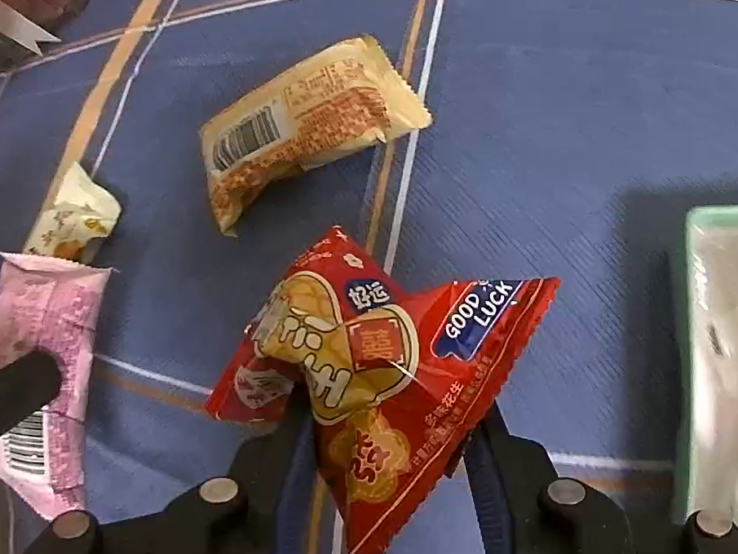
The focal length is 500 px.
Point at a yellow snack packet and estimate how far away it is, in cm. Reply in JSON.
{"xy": [308, 122], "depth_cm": 18.7}
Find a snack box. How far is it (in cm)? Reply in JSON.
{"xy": [700, 343], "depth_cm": 13.7}
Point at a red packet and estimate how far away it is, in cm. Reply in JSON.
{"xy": [386, 375], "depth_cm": 10.1}
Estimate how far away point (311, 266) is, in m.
0.128
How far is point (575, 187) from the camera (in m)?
0.184
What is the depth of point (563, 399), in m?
0.160
